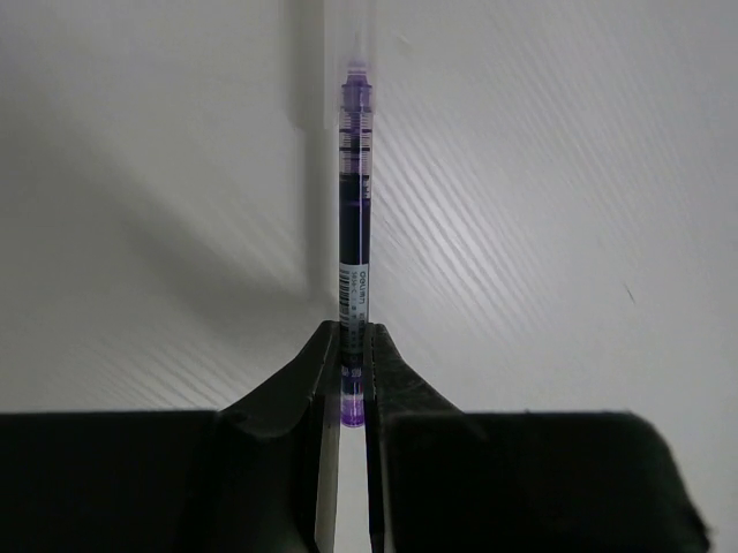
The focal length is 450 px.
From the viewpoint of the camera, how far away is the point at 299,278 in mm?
156

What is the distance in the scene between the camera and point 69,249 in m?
0.13

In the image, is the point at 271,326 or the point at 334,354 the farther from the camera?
the point at 271,326

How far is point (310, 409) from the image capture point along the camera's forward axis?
78 millimetres

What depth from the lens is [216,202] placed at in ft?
0.46

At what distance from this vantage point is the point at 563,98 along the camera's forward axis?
16.8 cm

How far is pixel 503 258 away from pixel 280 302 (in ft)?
0.29

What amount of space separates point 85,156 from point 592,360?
0.21 meters

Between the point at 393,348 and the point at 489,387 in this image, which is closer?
the point at 393,348

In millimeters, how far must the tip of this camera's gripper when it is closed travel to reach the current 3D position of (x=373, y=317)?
20

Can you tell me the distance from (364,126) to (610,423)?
0.11 m

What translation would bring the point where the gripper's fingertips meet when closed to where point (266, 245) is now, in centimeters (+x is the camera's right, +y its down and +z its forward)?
(-2.9, -2.8, 0.0)

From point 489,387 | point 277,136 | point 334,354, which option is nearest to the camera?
point 334,354

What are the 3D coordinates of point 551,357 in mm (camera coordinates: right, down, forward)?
(81, 34, 202)

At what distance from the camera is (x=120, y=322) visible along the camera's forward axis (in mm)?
142

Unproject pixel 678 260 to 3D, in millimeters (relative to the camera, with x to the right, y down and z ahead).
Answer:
(144, -10, 209)

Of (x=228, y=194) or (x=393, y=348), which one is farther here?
(x=228, y=194)

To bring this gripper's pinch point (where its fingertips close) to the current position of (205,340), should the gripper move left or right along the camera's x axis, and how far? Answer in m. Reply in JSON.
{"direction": "left", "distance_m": 0.050}

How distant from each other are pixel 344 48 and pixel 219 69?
0.04 meters

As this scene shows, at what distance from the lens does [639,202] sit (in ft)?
0.63

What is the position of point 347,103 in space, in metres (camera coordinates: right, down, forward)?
(-0.007, -0.052, 0.131)

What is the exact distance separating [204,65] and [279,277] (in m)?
0.07

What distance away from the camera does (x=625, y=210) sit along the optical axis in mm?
192

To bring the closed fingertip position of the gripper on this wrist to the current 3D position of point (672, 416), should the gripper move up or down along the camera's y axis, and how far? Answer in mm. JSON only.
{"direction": "down", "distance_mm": 56}

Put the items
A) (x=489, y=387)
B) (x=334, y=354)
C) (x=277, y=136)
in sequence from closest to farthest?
(x=334, y=354)
(x=277, y=136)
(x=489, y=387)

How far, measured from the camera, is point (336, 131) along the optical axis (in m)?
0.15

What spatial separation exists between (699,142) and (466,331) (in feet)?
0.43
